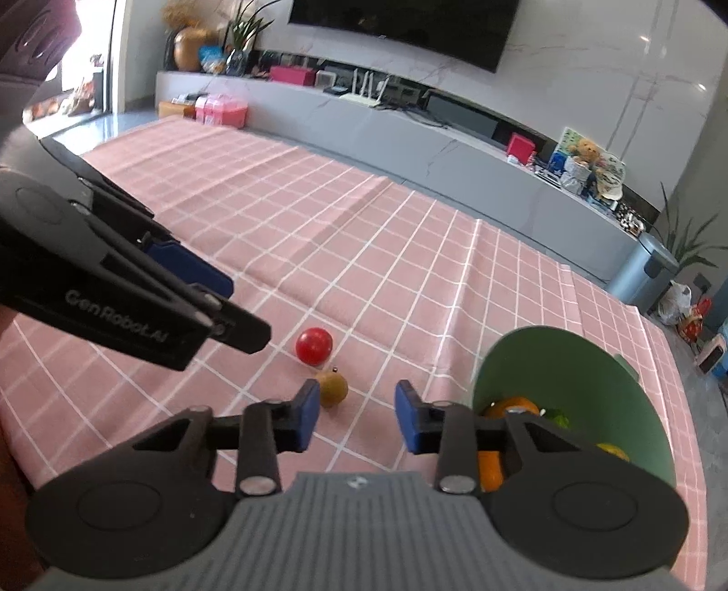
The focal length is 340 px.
does the camera sit more than 56 centimetres from the red fruit seen at (313, 345)
Yes or no?
No
What distance separates the long grey counter seen at (409, 136) from the camera, in centimetres? Just the number.
150
How far is the brown fruit seen at (333, 388) from me, looking through this camera, in centimetres? Just the number.
22
The spot at pixel (627, 345) vs the spot at pixel (584, 266): is the first one nearer the camera? Yes or no?
Yes
